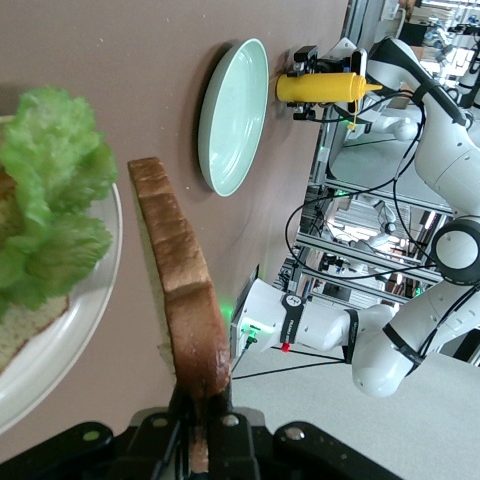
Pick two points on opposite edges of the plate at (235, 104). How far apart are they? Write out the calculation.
Actual span ≈ 19.0 cm
Opposite edges: (217, 192), (247, 40)
Span in the image = sqrt((247 - 217)^2 + (192 - 40)^2) = 155 px
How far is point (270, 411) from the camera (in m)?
1.071
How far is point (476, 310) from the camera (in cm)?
76.5
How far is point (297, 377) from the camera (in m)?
1.199
